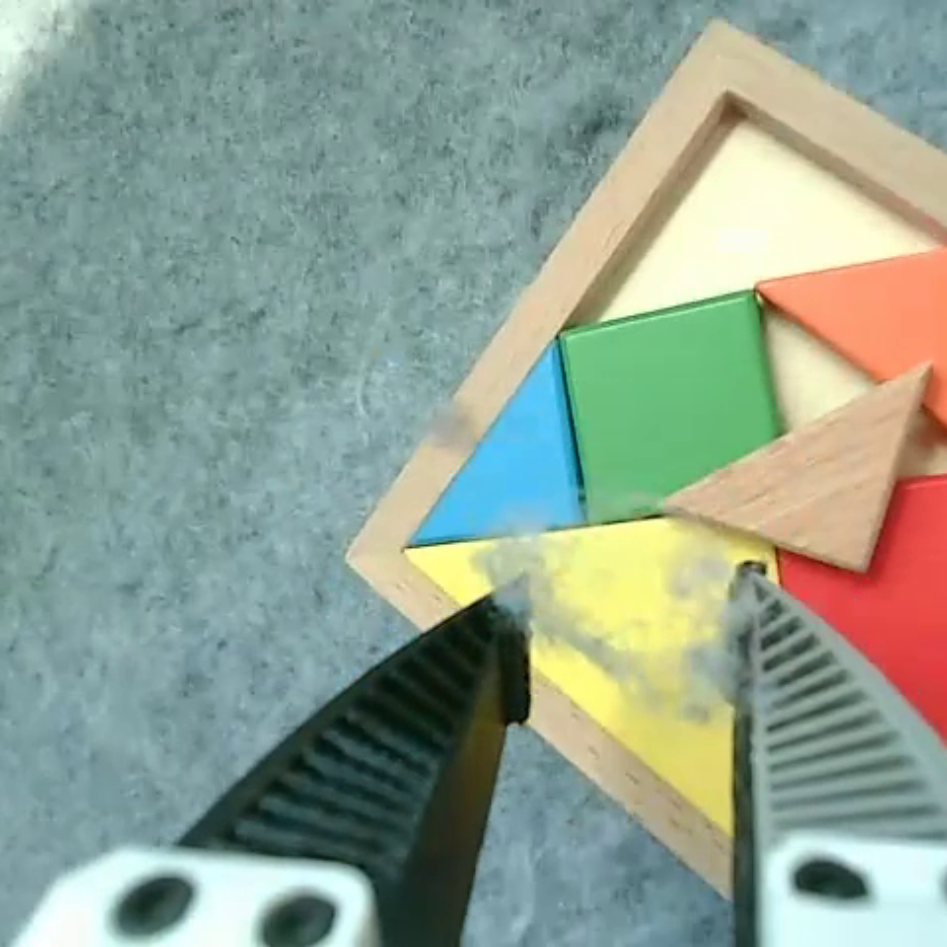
Q1. Any idea how wide the green square at (x=673, y=403) is?
A1. I'd put it at 35 millimeters.

